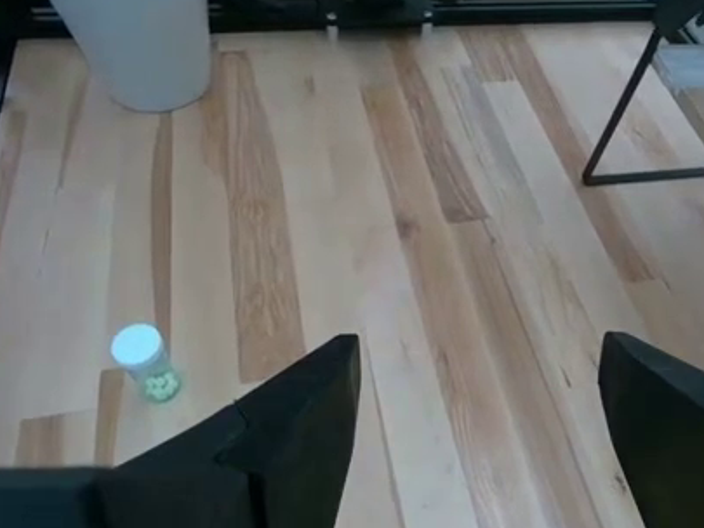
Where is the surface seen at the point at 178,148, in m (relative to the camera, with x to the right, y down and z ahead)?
(-0.150, -0.102, 0.518)

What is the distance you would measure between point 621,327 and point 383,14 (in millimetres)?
411

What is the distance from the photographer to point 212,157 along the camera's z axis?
0.513 meters

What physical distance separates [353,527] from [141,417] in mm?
151

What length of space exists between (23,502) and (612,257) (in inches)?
19.13

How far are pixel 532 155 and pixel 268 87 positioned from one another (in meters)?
0.267

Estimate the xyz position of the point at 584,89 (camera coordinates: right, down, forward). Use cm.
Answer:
(25.6, -19.2, 59.0)

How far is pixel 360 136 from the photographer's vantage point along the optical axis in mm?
533

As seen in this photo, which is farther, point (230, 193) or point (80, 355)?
point (230, 193)

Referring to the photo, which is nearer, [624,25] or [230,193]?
[230,193]

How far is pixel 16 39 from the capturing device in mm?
593

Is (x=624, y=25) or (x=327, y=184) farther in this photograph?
(x=624, y=25)

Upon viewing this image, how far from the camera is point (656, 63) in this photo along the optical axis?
1.276 ft

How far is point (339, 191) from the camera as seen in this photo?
49.4 centimetres

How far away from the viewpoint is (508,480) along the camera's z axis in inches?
13.94

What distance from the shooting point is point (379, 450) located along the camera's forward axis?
0.366 meters

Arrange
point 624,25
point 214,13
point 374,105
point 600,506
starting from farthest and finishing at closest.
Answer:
1. point 624,25
2. point 214,13
3. point 374,105
4. point 600,506

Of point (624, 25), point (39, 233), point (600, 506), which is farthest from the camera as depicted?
point (624, 25)

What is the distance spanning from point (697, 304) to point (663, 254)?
0.054 meters

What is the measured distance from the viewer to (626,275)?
448 millimetres

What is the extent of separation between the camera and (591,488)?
0.350 metres

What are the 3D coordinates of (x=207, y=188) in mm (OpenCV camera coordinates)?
(-119, -63, 492)

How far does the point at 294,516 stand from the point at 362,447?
0.308m
